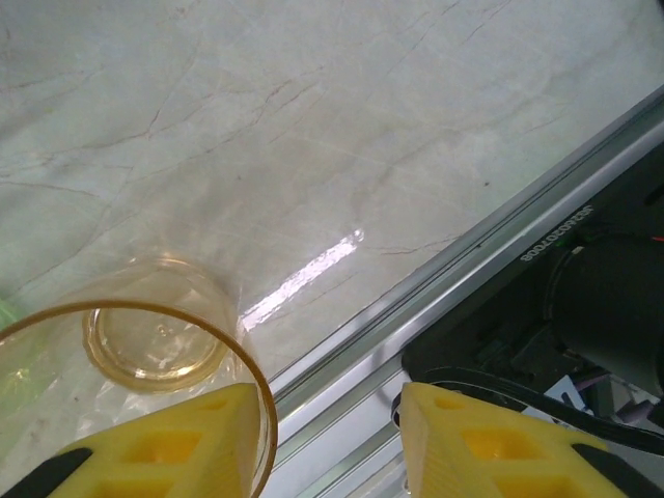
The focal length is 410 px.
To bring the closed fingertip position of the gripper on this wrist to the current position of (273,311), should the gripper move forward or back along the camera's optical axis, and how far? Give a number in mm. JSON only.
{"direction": "forward", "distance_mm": 83}

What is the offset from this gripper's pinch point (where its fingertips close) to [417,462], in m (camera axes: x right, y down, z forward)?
(0.017, 0.006, -0.014)

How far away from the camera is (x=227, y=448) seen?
66 mm

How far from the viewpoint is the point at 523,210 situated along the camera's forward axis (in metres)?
0.20

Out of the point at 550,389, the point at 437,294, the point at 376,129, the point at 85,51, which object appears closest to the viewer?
the point at 85,51

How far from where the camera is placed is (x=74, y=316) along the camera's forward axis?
156 mm

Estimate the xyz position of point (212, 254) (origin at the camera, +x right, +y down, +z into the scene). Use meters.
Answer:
(-0.046, 0.002, 0.164)

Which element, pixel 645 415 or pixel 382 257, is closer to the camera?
pixel 382 257

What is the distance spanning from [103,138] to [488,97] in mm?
157

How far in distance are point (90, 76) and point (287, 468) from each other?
0.18m

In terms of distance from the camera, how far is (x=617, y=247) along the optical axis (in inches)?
7.02

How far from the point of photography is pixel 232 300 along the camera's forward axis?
17.0cm

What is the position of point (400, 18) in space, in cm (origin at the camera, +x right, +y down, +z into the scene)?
(3.0, -9.3, 16.1)

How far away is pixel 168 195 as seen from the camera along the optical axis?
0.509 feet

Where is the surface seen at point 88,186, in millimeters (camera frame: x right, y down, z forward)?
(-87, -23, 148)

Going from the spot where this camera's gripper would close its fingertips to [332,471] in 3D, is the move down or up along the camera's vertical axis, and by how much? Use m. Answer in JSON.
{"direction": "down", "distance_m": 0.073}

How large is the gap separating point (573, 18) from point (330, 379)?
0.20m

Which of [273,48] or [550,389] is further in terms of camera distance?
[550,389]

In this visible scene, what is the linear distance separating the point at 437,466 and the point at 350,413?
136mm

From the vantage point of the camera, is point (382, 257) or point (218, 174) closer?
point (218, 174)

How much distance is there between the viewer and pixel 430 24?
16.5cm

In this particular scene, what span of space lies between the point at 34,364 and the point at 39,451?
3.9 cm

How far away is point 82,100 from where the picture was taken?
0.464 feet

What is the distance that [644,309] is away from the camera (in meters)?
0.15

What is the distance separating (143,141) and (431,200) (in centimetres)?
12.0

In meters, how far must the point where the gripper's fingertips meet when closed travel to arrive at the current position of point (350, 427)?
0.12

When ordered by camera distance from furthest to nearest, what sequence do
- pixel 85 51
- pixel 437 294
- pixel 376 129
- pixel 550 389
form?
pixel 550 389
pixel 437 294
pixel 376 129
pixel 85 51
